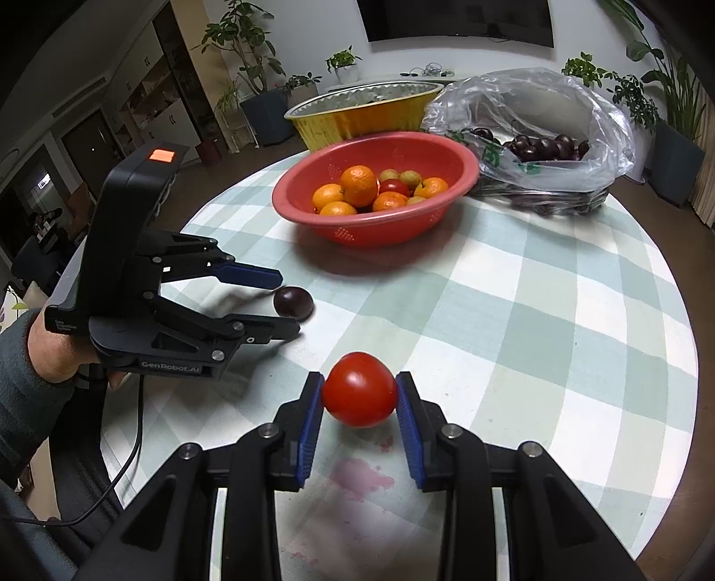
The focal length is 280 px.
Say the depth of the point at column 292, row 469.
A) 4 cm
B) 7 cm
B
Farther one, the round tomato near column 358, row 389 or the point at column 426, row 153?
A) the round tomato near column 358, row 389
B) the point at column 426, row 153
B
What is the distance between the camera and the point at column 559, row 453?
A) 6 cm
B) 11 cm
B
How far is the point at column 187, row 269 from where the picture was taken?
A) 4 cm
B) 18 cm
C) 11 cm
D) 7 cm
B
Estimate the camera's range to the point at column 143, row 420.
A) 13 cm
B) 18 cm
B
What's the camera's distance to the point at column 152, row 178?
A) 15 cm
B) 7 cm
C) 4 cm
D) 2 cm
B
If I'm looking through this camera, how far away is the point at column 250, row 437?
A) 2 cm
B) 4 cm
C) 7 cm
C
